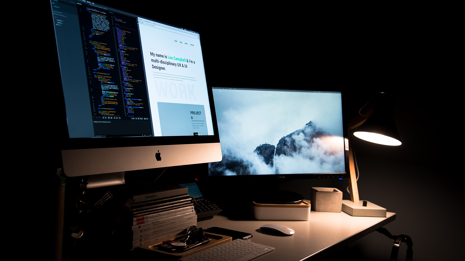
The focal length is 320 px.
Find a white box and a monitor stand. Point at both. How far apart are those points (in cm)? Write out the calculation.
White box: at (281, 211), depth ≈ 111.8 cm
Monitor stand: at (275, 195), depth ≈ 117.6 cm
Gap across the image ≈ 4.6 cm
Depth gap = 117.6 - 111.8 = 5.8 cm
Distance = √(gap across the image² + depth gap²) = √(4.6² + 5.8²) = 7.4 cm
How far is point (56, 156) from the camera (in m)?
0.745
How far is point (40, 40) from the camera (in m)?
0.743
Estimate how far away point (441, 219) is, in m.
1.494
